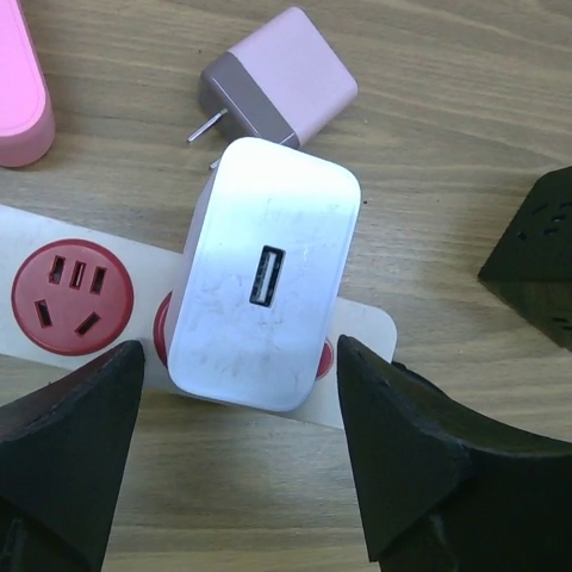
If this image were mirrored left-to-right, would the black cube adapter at <560, 265> then be to the right or left of the small lilac adapter at <278, 86>?
A. right
B. left
B
In the camera image, does the black cube adapter at <560, 265> fail to be on the gripper's left?
A. no
B. yes
B
